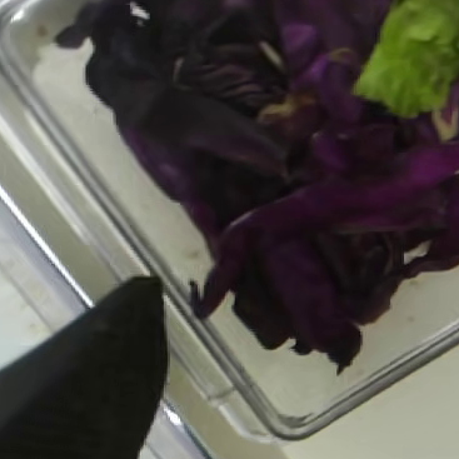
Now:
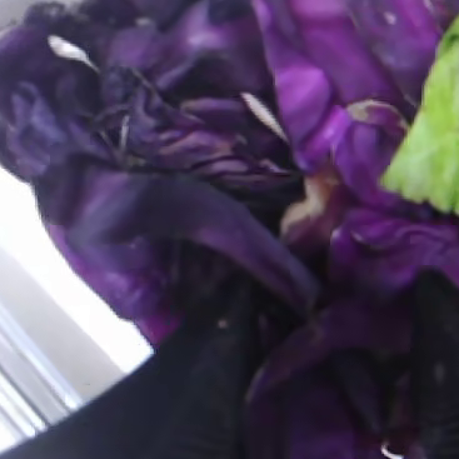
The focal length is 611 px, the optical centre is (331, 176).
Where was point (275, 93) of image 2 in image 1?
[281, 41]
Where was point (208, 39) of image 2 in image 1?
[238, 2]
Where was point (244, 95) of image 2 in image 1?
[260, 43]
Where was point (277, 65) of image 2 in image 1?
[283, 22]
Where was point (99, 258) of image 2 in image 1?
[160, 151]
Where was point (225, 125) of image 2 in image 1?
[247, 61]
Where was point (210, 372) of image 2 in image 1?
on the gripper
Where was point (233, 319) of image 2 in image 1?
on the gripper
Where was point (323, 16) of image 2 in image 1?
out of view
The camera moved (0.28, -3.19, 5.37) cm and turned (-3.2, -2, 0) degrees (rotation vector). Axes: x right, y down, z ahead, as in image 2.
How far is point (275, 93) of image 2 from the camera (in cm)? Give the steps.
Match in image 1: (281, 41)
Lens distortion: small
Corrected for the turn = (281, 41) rotated by (3.2, 2, 0) degrees = (302, 5)
Disparity in y = 5 − 93 = -88 px
Pixels from centre = 5 − 176 = -171 px
Depth = (focal length × move down − pixels from centre × move ahead) ÷ disparity = (611 × (-3.19) − (-171) × 5.37) ÷ (-88) = (-1949.09 − (-918.27)) ÷ (-88) = -1030.82 ÷ (-88) = 11.7 cm
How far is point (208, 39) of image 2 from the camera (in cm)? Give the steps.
Match in image 1: (238, 2)
Lens distortion: small
Corrected for the turn = (238, 2) rotated by (3.2, 2, 0) degrees = (258, -35)
Disparity in y = -35 − 39 = -74 px
Pixels from centre = -35 − 176 = -211 px
Depth = (focal length × move down − pixels from centre × move ahead) ÷ disparity = (611 × (-3.19) − (-211) × 5.37) ÷ (-74) = (-1949.09 − (-1133.07)) ÷ (-74) = -816.02 ÷ (-74) = 11.0 cm
